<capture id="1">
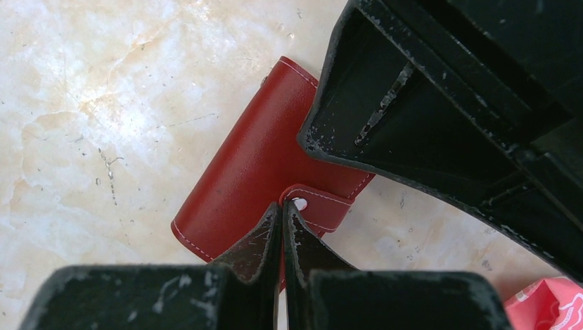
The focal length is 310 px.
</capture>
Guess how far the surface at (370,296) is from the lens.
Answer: 3.2cm
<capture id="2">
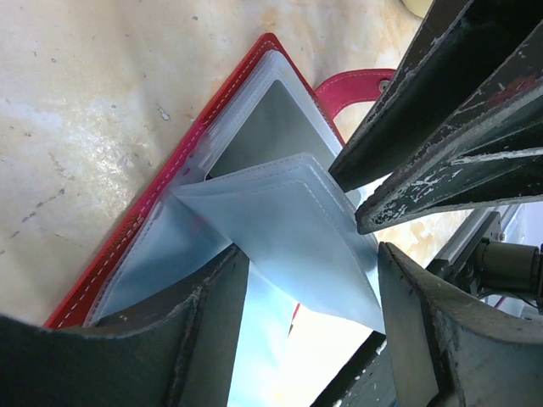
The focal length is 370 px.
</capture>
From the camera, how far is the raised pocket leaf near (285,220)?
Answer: 13.1cm
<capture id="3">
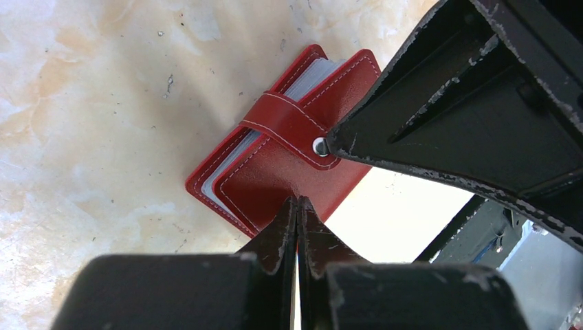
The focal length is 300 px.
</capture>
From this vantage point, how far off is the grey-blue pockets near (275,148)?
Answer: 13.6cm
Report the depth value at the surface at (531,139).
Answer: 8.0cm
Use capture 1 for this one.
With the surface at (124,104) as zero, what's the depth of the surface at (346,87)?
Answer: -5.3cm
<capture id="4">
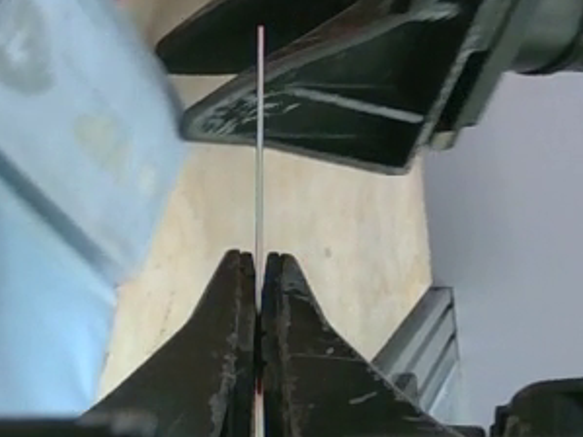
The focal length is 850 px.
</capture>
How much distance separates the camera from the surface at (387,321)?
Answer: 61.0cm
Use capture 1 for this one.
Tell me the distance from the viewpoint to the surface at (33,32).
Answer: 14.8cm
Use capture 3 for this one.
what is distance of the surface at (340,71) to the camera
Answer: 14.3cm
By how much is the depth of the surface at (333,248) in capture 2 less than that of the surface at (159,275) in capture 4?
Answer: 17.0cm
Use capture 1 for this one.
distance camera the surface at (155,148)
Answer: 16.6cm
